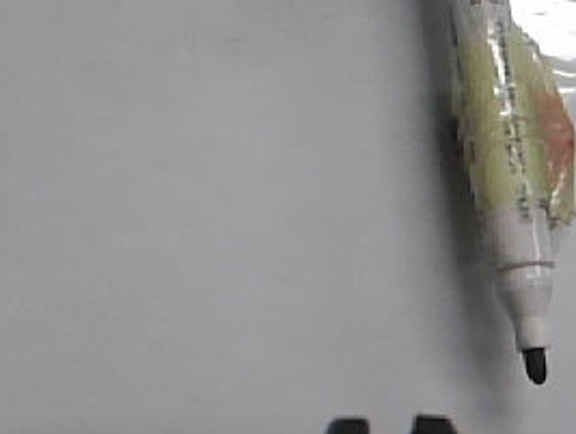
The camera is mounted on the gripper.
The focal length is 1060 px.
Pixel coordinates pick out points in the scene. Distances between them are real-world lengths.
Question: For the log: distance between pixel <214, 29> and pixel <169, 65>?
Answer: 1.6 cm.

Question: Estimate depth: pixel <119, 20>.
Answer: 28.8 cm.

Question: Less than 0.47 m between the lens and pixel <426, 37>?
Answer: Yes.

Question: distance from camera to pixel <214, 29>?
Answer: 28.5 cm.

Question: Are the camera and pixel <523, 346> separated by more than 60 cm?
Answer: No.

